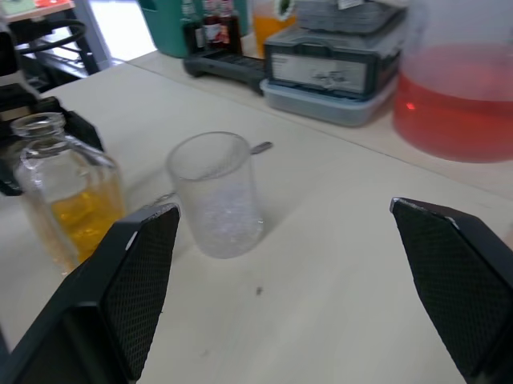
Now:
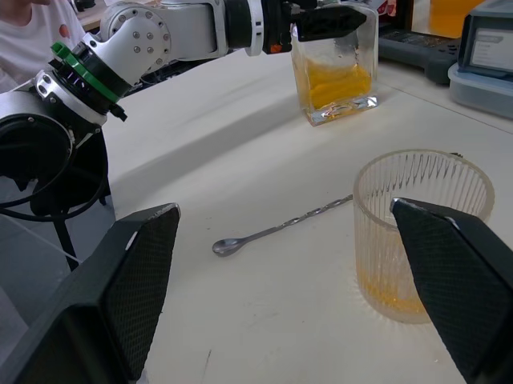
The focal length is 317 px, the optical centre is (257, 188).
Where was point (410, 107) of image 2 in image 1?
[240, 112]
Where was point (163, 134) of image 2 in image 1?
hidden
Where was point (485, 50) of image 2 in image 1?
[279, 68]
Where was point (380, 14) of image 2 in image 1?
[216, 41]
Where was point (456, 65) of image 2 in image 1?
[266, 79]
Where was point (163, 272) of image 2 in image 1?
on the gripper
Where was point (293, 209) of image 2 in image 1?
[145, 198]
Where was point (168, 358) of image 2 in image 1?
hidden
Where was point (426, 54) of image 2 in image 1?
[247, 72]
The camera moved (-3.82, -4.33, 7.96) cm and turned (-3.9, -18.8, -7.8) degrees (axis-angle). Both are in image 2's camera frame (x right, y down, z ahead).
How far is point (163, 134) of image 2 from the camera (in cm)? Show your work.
Match in image 1: hidden, so can't triangulate
Depth by eye ≈ 47.3 cm
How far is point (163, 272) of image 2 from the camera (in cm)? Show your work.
Match in image 1: it moves with the camera, so can't triangulate
Depth by eye ≈ 8.6 cm
